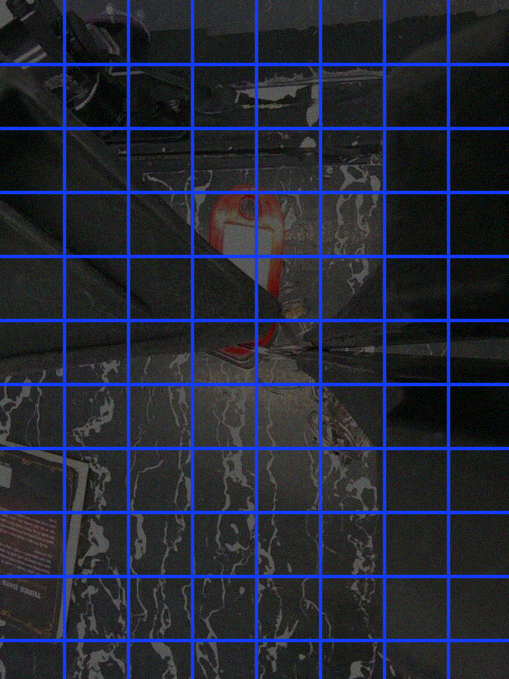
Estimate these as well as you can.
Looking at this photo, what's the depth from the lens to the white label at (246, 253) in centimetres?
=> 11.8
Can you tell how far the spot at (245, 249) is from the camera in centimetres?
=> 11.8
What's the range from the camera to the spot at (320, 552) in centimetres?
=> 42.3
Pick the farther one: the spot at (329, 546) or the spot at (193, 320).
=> spot at (329, 546)
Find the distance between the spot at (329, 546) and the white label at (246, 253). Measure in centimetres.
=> 38.7
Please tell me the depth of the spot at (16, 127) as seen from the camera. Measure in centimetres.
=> 8.6
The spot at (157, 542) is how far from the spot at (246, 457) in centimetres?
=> 14.4
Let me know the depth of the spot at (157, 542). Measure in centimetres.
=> 45.8
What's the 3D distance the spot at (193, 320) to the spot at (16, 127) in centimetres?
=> 5.6
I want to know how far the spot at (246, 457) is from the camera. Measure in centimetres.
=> 43.4
